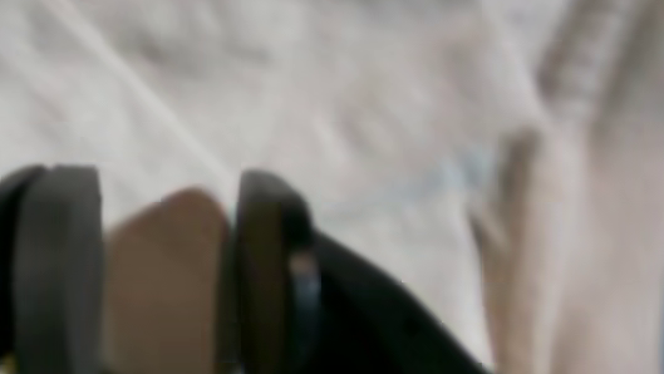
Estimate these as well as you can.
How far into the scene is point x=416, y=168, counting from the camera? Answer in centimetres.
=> 11.3 centimetres.
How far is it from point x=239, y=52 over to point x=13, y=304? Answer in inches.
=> About 2.0 inches.
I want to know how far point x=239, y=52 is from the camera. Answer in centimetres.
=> Point x=239, y=52 sits about 10.6 centimetres away.
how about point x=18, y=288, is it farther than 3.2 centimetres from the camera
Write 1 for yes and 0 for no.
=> 1
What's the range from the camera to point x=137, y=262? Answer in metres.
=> Maybe 0.099 metres.
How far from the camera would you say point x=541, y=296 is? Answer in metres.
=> Around 0.121 metres.
